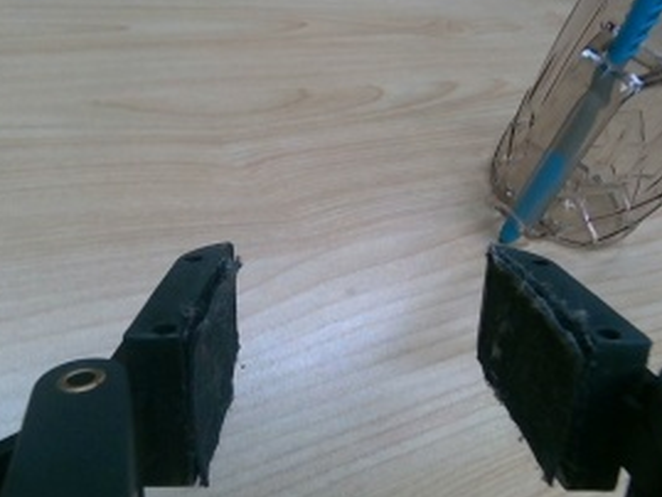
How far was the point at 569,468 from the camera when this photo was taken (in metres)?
0.076

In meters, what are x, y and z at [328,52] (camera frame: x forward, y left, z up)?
(0.291, 0.002, 0.106)

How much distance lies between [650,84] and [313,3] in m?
0.207

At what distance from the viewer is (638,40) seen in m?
0.167

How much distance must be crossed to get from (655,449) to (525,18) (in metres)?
0.381

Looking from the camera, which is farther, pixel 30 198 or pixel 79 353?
pixel 30 198

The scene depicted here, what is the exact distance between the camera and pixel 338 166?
235 mm

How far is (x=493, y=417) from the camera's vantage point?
17.6cm

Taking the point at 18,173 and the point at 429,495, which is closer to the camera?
the point at 429,495

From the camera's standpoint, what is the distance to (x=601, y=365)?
71 mm

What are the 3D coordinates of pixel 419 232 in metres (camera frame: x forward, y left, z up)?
(0.222, -0.036, 0.007)

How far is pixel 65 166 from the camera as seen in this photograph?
0.195 meters

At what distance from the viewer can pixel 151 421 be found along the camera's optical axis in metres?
0.072

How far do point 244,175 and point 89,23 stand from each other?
12.2 centimetres

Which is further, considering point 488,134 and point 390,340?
point 488,134

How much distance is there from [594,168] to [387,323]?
101 millimetres

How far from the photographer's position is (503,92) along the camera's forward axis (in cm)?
31.3

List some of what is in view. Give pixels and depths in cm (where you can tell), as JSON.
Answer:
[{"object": "clear glass mug", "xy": [646, 109]}, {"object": "blue toothbrush", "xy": [572, 134], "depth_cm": 18.2}]
